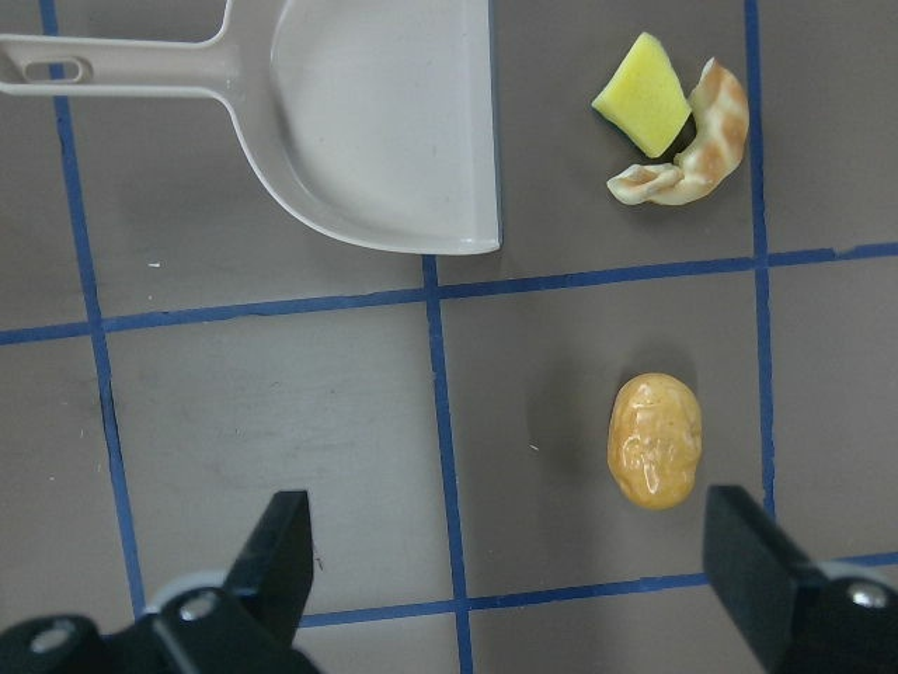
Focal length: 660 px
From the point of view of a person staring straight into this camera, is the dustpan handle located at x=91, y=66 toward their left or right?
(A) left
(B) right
B

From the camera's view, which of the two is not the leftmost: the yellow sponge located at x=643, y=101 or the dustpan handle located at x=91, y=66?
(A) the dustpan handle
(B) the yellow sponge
B

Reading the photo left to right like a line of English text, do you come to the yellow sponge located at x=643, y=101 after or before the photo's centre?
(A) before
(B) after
B

